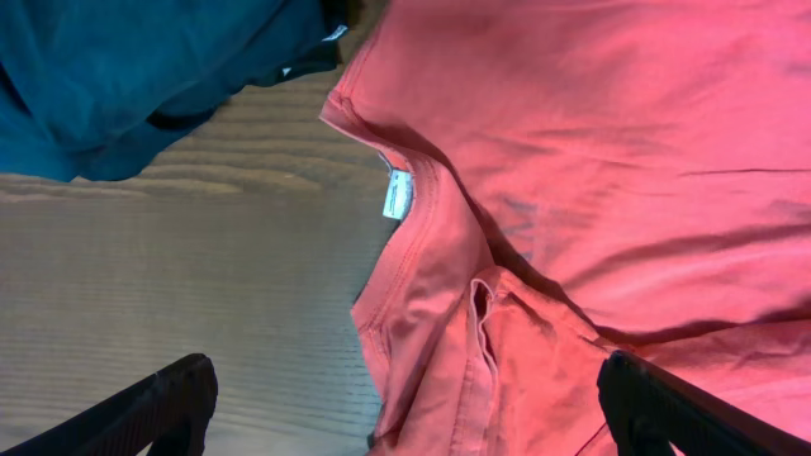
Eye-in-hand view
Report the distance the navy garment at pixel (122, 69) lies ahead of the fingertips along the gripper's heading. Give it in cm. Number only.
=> 12.2
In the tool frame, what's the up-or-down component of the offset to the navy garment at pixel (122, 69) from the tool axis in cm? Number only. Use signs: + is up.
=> 5.6
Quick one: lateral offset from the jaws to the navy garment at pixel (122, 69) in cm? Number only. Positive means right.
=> -12.6
